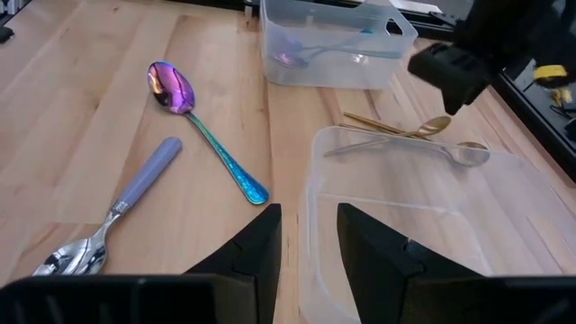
Q: If the iridescent spoon @ (171, 88) were pushed to the left in the image, would it end up nearer the photo's centre?
a) no b) yes
A: a
Q: Suppose the robot wants the iridescent spoon @ (171, 88) dead centre in its view. Should it rotate the camera left or right?
a) left b) right
A: a
Q: From the point of view of a person staring straight into this camera, is the lavender handle @ (168, 148) toward their left or right?
a) left b) right
A: b
Q: In a horizontally flipped copy of this image, which side of the lavender handle @ (168, 148) would the lilac-handled spoon @ (78, 259) be on, right or left?
a) left b) right
A: b
Q: Moving sideways, through which edge could the lilac-handled spoon @ (78, 259) leave the frame after the shorter trip: left or right?
a) right b) left
A: b
